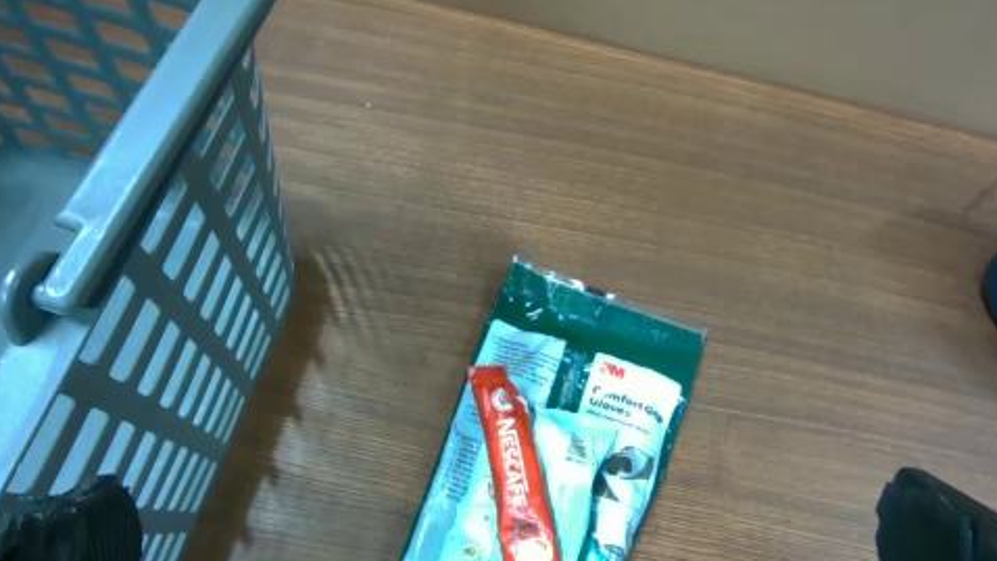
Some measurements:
* **the grey plastic lattice basket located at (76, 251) separation from fingertips:** 127 mm
